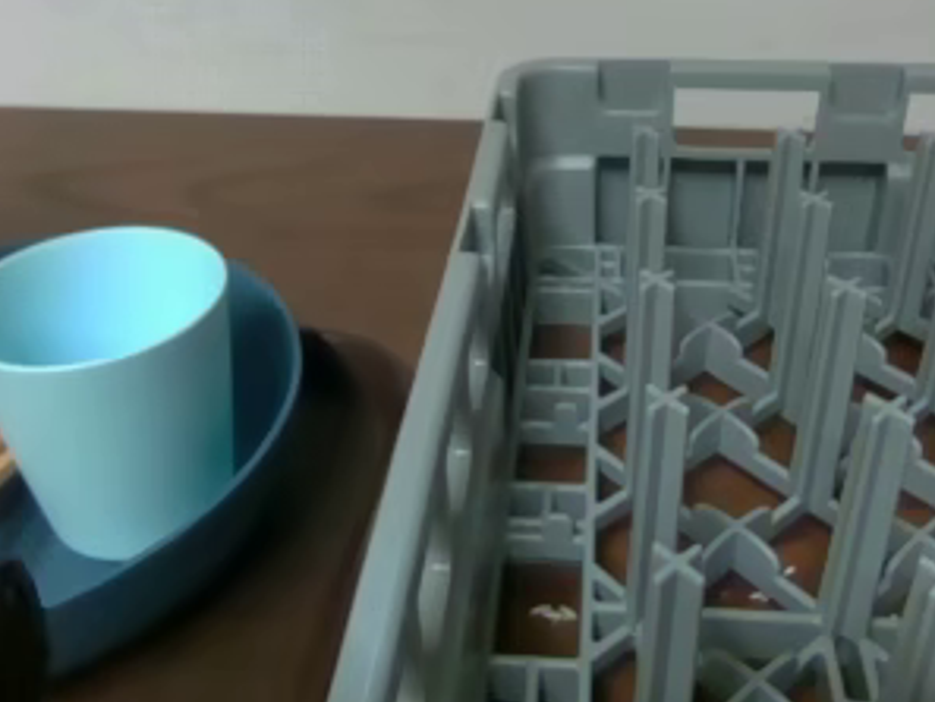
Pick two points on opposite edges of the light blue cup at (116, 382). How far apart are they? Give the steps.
Actual size ≈ 6.6 cm
Endpoints: (7, 439), (227, 325)
Size in pixels = √((227 - 7)² + (439 - 325)²) = 248 px
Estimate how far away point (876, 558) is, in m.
0.256
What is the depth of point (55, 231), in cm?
50.8
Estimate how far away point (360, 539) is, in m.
0.327
